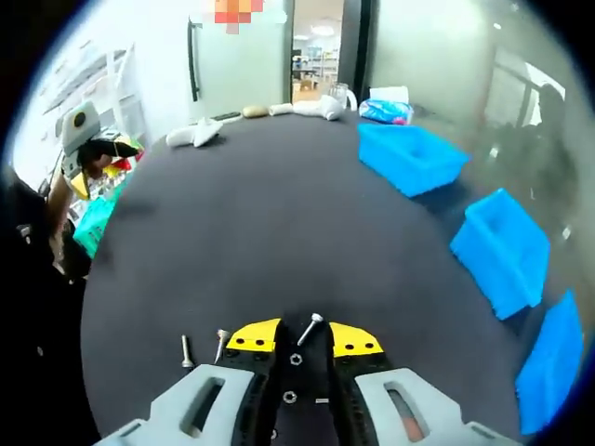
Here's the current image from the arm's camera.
(1) Depth of the spot at (434, 130) from the viewer (mm)? Digits only.
Solution: 397
(2) Where along the depth axis is the spot at (283, 258), counting from the camera (mm)? Digits only.
Solution: 161
(3) Is the spot at (174, 109) nearer to the camera than the spot at (151, 329), or the other way round?
Solution: spot at (151, 329)
(4) Compare the spot at (156, 137) with the spot at (380, 229): which one is closer to the camera?
Solution: spot at (380, 229)
